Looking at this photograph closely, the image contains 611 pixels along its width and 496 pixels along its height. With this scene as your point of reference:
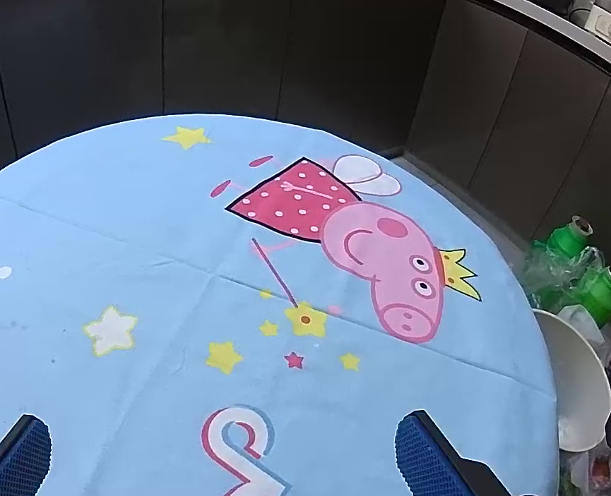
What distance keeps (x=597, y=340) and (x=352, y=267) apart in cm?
82.5

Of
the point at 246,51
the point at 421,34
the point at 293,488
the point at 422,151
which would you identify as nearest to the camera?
the point at 293,488

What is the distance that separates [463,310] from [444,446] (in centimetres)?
26.3

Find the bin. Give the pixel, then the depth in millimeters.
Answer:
(584,372), 482 millimeters

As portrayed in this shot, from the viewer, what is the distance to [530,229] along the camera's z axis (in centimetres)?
138.6

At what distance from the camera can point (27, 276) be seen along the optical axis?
0.280 metres

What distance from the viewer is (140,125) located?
46.3cm

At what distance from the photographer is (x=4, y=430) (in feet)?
0.630

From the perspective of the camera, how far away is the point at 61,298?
273mm

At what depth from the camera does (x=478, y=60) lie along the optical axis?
1307 millimetres

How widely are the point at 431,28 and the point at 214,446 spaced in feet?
4.975

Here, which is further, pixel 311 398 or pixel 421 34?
pixel 421 34

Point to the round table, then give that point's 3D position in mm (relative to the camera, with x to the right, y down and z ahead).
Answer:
[167, 280], at (-100, 23, 305)

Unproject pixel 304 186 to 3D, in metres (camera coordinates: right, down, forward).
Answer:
(0.000, -0.060, 0.423)

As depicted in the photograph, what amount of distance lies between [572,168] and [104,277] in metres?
1.376

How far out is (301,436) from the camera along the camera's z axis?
9.32 inches

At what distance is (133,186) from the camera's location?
0.379 m

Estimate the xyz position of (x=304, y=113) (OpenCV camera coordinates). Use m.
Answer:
(0.008, -0.388, 1.220)

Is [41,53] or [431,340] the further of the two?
[41,53]
